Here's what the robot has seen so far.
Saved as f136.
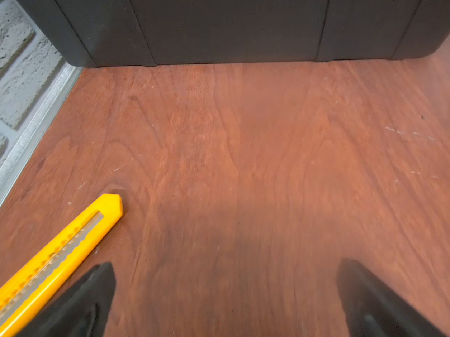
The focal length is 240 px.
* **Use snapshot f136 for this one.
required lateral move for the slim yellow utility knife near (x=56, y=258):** left
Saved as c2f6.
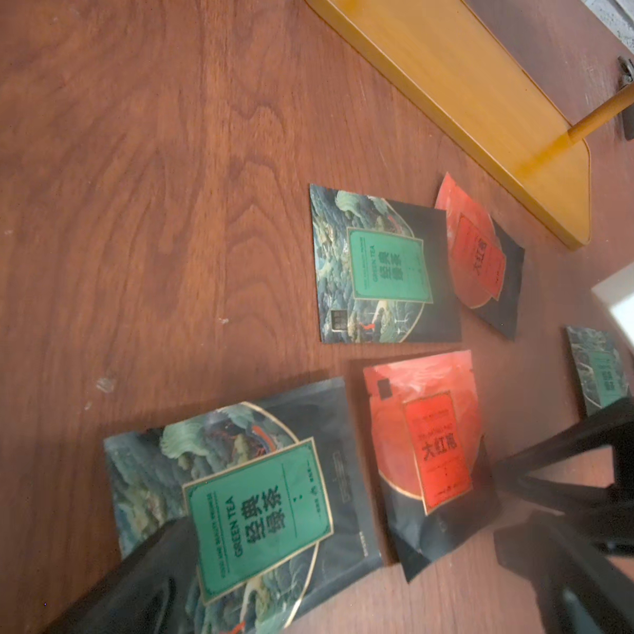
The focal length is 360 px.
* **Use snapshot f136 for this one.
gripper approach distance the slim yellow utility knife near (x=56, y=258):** 44 millimeters
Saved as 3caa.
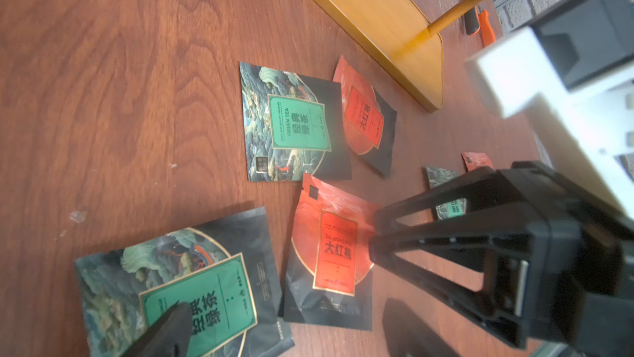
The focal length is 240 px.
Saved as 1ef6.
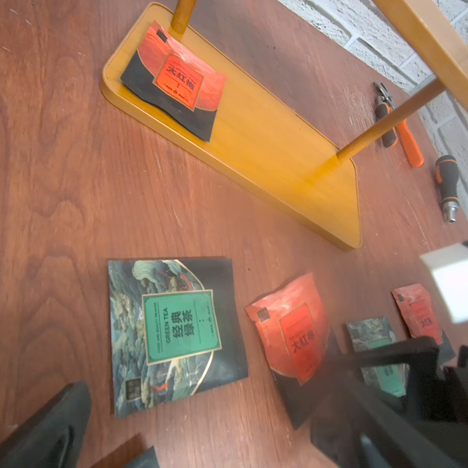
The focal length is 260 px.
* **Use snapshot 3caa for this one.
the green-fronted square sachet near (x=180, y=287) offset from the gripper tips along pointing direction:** 21 millimeters
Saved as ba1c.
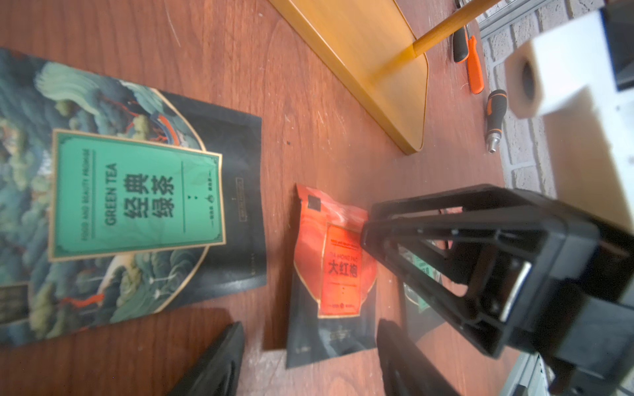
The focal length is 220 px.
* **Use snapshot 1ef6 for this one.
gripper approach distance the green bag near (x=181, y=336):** 60 millimeters
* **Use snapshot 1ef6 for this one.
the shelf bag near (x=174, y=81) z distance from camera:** 224 millimeters
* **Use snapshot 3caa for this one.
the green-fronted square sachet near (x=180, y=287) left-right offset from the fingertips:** 54 millimeters to the left
